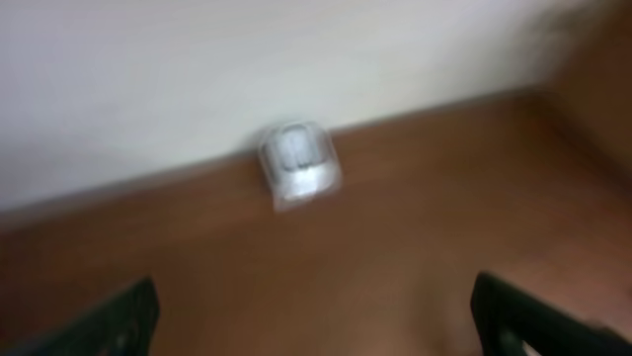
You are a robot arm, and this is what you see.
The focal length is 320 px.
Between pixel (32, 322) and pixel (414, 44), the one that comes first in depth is pixel (32, 322).
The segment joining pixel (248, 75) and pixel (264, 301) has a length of 377 mm.
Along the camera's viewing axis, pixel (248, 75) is 540 mm out.
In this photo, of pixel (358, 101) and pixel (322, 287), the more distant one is pixel (358, 101).
